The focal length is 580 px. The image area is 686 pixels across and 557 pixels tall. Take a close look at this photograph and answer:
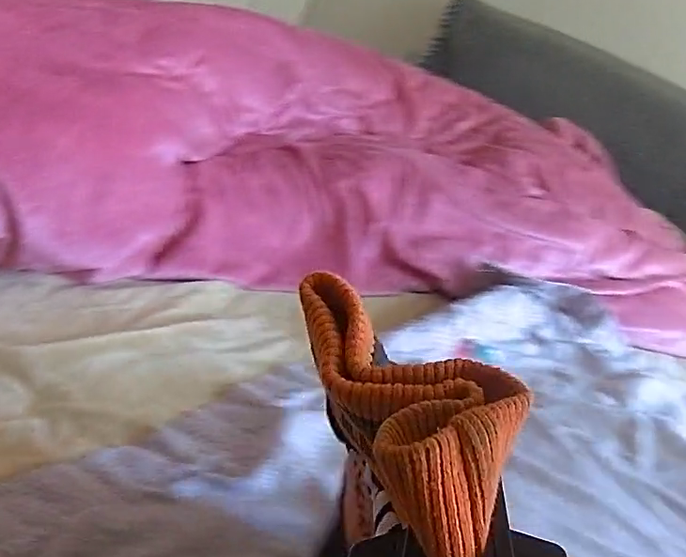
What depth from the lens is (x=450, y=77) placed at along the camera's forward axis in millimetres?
2091

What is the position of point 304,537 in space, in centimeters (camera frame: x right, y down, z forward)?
(-2.2, 12.2, 25.7)

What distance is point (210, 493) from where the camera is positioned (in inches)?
10.43

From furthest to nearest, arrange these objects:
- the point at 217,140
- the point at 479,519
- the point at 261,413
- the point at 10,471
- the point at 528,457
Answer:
the point at 217,140
the point at 528,457
the point at 261,413
the point at 10,471
the point at 479,519

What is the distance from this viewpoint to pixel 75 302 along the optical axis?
40.7cm

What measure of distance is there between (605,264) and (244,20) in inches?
24.16

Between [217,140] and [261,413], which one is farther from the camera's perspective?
[217,140]

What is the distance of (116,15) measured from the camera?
0.52 m

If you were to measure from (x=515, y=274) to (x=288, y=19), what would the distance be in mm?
2337

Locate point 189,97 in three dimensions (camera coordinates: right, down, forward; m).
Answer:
(-0.160, -0.184, 0.556)

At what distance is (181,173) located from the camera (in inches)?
20.49

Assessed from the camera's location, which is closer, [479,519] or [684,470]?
[479,519]

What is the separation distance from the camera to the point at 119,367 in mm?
353

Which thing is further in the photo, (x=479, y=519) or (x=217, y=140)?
(x=217, y=140)

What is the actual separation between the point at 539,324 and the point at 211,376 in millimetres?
407

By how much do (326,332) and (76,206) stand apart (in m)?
0.32

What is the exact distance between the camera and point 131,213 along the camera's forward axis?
438 millimetres

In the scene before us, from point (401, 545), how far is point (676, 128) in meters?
2.13

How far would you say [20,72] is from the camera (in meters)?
0.37

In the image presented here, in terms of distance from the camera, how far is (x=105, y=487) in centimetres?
25.3

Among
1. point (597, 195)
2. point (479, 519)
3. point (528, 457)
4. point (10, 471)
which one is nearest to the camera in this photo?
point (479, 519)

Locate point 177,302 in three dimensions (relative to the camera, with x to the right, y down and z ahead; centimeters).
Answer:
(-13.4, 1.7, 45.3)

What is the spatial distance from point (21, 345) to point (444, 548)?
34.0 cm
